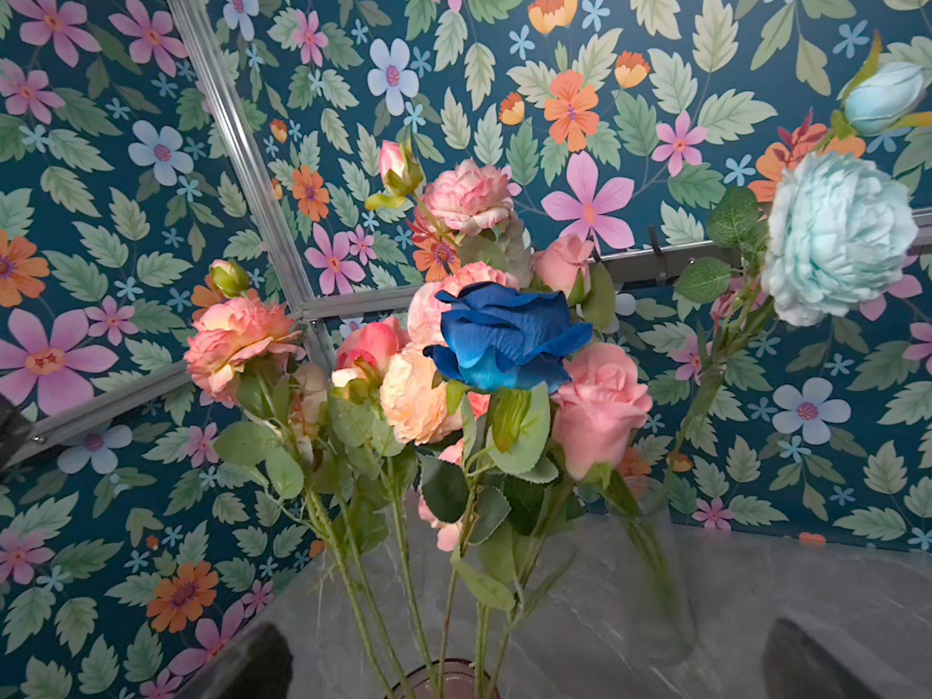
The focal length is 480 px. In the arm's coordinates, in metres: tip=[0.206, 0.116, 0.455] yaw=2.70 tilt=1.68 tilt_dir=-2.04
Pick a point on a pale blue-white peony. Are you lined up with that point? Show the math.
Pale blue-white peony: at (838, 239)
Where the gripper would land if lowered vertically: below the image
Offset right in the image ~ 0.159 m
Offset up in the image ~ 0.156 m
Image right, in the arm's axes = (cos(yaw), sin(yaw)) = (cos(2.70), sin(2.70)) = (-0.904, 0.427)
Image up, in the arm's axes = (-sin(yaw), cos(yaw)) = (-0.427, -0.904)
Move = offset right * image right + offset up * image up = 0.159 * (-0.904, 0.427) + 0.156 * (-0.427, -0.904) = (-0.210, -0.073) m
New position = tip + move = (0.206, 0.116) + (-0.210, -0.073) = (-0.004, 0.043) m
Length of the move = sqrt((-0.210)**2 + (-0.073)**2) = 0.222 m
Lined up (within 0.02 m)? 0.222 >= 0.02, so no
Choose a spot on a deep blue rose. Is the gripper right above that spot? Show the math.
Deep blue rose: at (504, 339)
Where the gripper would land if lowered vertically: below the image
Offset right in the image ~ 0.004 m
Offset up in the image ~ 0.111 m
Image right, in the arm's axes = (cos(yaw), sin(yaw)) = (cos(2.70), sin(2.70)) = (-0.904, 0.427)
Image up, in the arm's axes = (-sin(yaw), cos(yaw)) = (-0.427, -0.904)
Move = offset right * image right + offset up * image up = 0.004 * (-0.904, 0.427) + 0.111 * (-0.427, -0.904) = (-0.051, -0.099) m
New position = tip + move = (0.206, 0.116) + (-0.051, -0.099) = (0.155, 0.017) m
Length of the move = sqrt((-0.051)**2 + (-0.099)**2) = 0.111 m
Lined up (within 0.02 m)? 0.111 >= 0.02, so no
